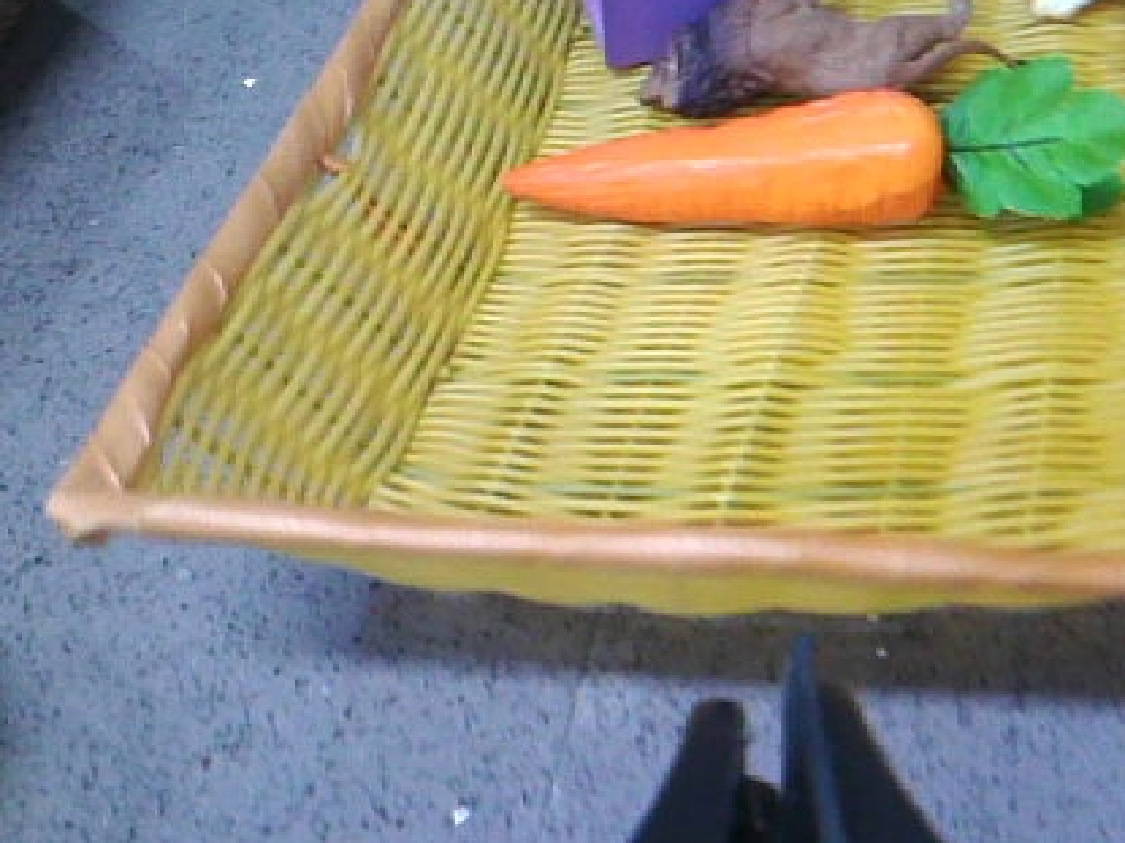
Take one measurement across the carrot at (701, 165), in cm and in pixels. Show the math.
True span ≈ 13.8 cm
Opposite edges: (507, 175), (943, 153)
Apparent span = sqrt((943 - 507)^2 + (175 - 153)^2) = 437 px
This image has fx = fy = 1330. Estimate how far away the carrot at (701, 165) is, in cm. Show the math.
Distance from the camera = focal length * true span / apparent span = 1330 * 13.8 / 437 = 42.0 cm
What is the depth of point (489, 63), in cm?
45.5
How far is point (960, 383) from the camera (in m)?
0.378
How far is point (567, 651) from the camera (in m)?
0.345
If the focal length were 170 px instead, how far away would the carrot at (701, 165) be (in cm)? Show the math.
Distance from the camera = focal length * true span / apparent span = 170 * 13.8 / 437 = 5.4 cm
